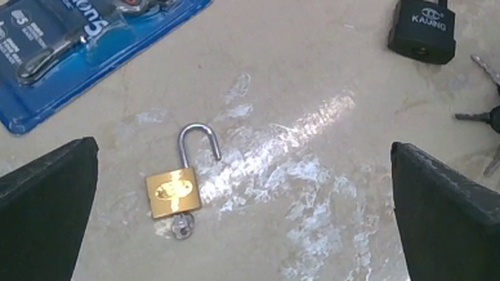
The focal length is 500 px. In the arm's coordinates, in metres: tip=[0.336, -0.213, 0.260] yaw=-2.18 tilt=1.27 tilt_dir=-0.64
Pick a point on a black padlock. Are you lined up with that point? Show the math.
Black padlock: pixel (423, 38)
Where the gripper would land if lowered straight down: (213, 242)
Gap right in the picture ≈ 0.170 m
Gap up in the picture ≈ 0.166 m
Picture right, in the arm's axes = (cos(yaw), sin(yaw)) = (cos(-2.18), sin(-2.18)) = (-0.572, -0.820)
Picture up, in the arm's axes = (-sin(yaw), cos(yaw)) = (0.820, -0.572)
Move = gap right * picture right + gap up * picture up = 0.170 * (-0.572, -0.820) + 0.166 * (0.820, -0.572) = (0.039, -0.234) m
Goal = tip + move = (0.336, -0.213) + (0.039, -0.234) = (0.375, -0.447) m
Distance to move = sqrt(0.039^2 + (-0.234)^2) = 0.237 m
Lined up (within 0.02 m)? 0.237 >= 0.02, so no
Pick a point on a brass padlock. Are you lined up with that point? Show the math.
Brass padlock: pixel (172, 190)
Where the gripper would land if lowered straight down: (213, 242)
Gap right in the picture ≈ -0.033 m
Gap up in the picture ≈ 0.035 m
Picture right, in the arm's axes = (cos(yaw), sin(yaw)) = (cos(-2.18), sin(-2.18)) = (-0.572, -0.820)
Picture up, in the arm's axes = (-sin(yaw), cos(yaw)) = (0.820, -0.572)
Move = gap right * picture right + gap up * picture up = -0.033 * (-0.572, -0.820) + 0.035 * (0.820, -0.572) = (0.048, 0.007) m
Goal = tip + move = (0.336, -0.213) + (0.048, 0.007) = (0.384, -0.206) m
Distance to move = sqrt(0.048^2 + 0.007^2) = 0.049 m
Lined up (within 0.02 m)? 0.049 >= 0.02, so no
